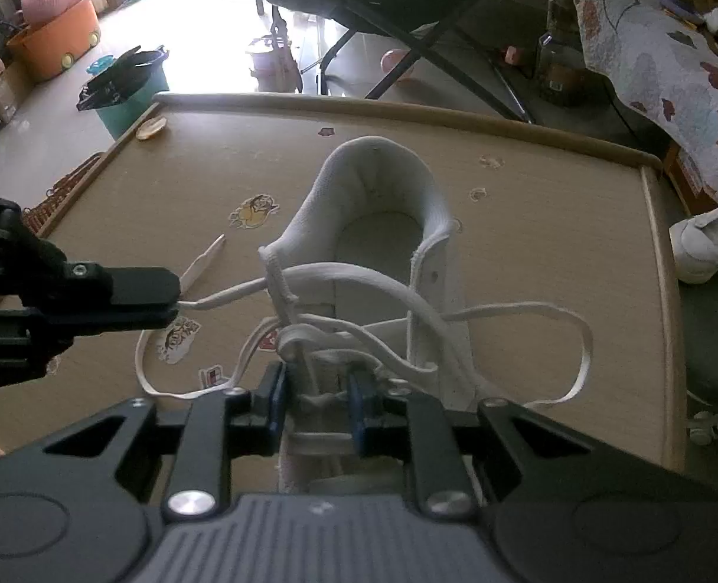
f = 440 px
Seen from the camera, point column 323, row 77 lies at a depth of 1215 mm.
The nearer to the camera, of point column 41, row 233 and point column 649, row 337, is point column 649, row 337.
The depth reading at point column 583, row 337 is 219 mm.
